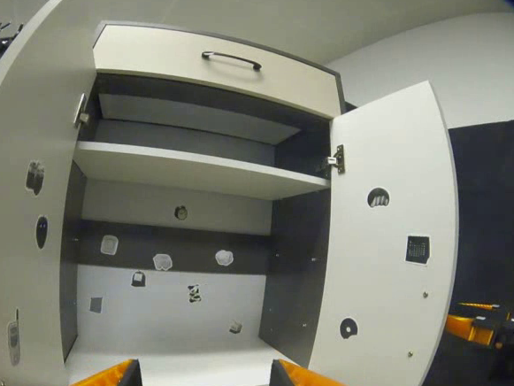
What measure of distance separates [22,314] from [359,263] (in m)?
0.461

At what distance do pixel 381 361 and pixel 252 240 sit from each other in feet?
1.566

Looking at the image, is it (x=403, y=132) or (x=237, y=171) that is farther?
(x=237, y=171)

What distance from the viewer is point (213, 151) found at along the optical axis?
0.738 meters

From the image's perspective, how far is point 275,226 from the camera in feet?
2.414

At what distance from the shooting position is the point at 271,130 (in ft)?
2.277

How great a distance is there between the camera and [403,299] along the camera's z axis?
0.332 m

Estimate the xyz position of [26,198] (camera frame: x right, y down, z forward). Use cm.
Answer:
(-19.9, -0.4, 18.8)

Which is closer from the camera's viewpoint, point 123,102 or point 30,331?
point 30,331

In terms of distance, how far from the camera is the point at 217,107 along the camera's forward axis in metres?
0.556

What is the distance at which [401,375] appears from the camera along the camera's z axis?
0.898 ft

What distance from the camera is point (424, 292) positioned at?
1.003ft

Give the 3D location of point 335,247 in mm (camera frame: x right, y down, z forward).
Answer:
(146, 108, 492)

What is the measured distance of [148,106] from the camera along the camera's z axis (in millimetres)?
561

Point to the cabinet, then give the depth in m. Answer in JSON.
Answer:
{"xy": [182, 173], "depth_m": 0.522}

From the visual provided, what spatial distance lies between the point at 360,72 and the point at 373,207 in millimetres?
2039

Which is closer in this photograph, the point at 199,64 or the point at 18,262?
the point at 18,262

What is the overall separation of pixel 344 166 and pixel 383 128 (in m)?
0.116

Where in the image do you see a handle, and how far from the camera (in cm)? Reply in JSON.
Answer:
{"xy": [231, 59], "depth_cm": 50.1}
